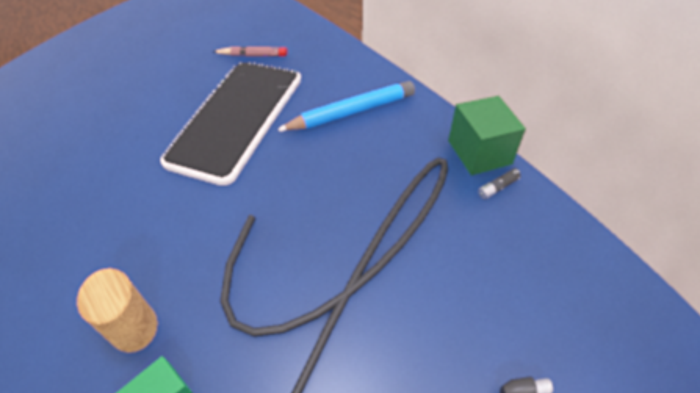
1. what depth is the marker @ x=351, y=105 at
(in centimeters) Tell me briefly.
It's about 44.8 centimeters away.
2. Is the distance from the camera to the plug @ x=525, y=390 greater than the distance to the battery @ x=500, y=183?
No.
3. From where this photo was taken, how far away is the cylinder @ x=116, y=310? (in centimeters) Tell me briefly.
It's 27.1 centimeters away.
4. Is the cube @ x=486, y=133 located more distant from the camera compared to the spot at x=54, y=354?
Yes.
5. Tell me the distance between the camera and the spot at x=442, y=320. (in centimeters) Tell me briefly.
About 32.7 centimeters.
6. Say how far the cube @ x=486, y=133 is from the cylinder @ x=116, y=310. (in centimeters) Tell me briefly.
approx 30.7 centimeters
